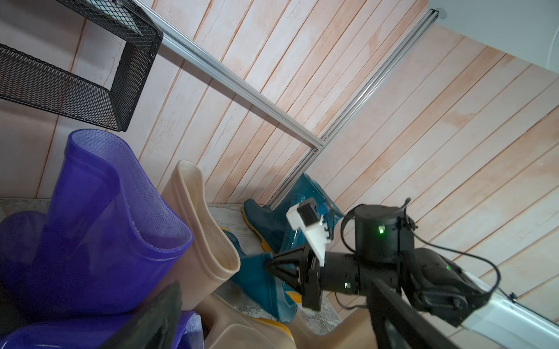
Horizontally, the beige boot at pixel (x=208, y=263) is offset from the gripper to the left.
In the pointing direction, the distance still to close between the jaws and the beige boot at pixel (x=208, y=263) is 71 mm.
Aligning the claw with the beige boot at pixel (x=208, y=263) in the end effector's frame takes 64 mm left and 66 mm down.
